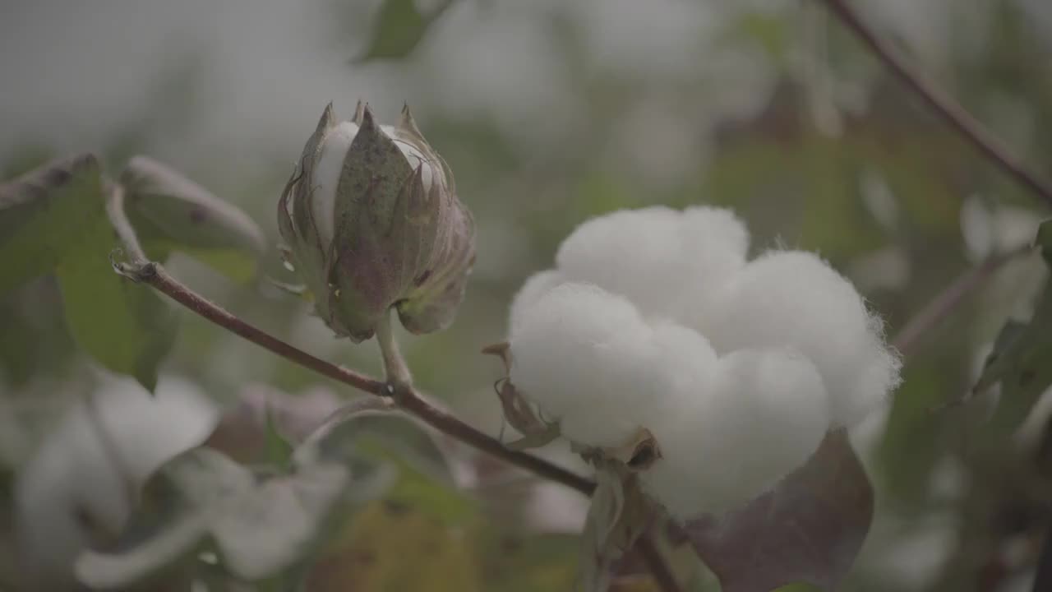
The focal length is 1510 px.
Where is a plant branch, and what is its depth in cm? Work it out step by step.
Pixel: (346, 375)
Endpoints: (115, 265), (590, 489)
Span in the image = sqrt((590 - 115)^2 + (489 - 265)^2) = 525 px
Actual span ≈ 9.9 cm
Depth = focal length * actual span / span in the image = 1510 * 9.9 / 525 = 28.5 cm
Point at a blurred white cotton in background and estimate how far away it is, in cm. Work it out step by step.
Pixel: (93, 472)
Endpoints: (19, 548), (187, 381)
Span in the image = sqrt((187 - 19)^2 + (548 - 381)^2) = 237 px
Actual span ≈ 6.1 cm
Depth = focal length * actual span / span in the image = 1510 * 6.1 / 237 = 38.9 cm
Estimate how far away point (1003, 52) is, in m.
0.526
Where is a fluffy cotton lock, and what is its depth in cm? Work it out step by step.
Pixel: (695, 353)
Endpoints: (513, 309), (885, 394)
Span in the image = sqrt((885 - 513)^2 + (394 - 309)^2) = 382 px
Actual span ≈ 6.9 cm
Depth = focal length * actual span / span in the image = 1510 * 6.9 / 382 = 27.3 cm
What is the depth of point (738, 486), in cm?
27.2
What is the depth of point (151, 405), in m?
0.409
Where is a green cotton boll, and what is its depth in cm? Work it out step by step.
Pixel: (376, 225)
Endpoints: (330, 105), (419, 333)
Span in the image = sqrt((419 - 330)^2 + (333 - 105)^2) = 245 px
Actual span ≈ 4.5 cm
Depth = focal length * actual span / span in the image = 1510 * 4.5 / 245 = 27.7 cm
